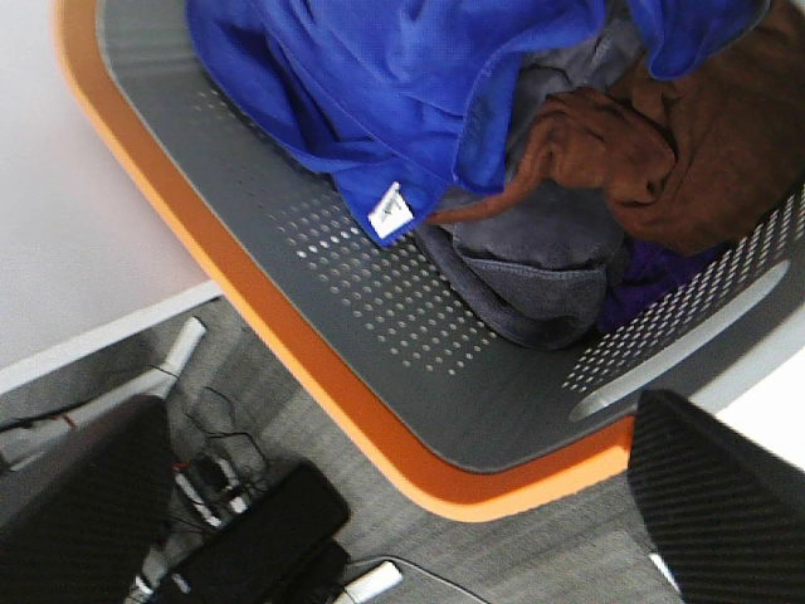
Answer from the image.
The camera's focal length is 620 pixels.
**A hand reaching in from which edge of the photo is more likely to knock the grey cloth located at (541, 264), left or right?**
Right.

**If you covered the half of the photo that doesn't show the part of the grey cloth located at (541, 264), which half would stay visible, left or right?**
Right.

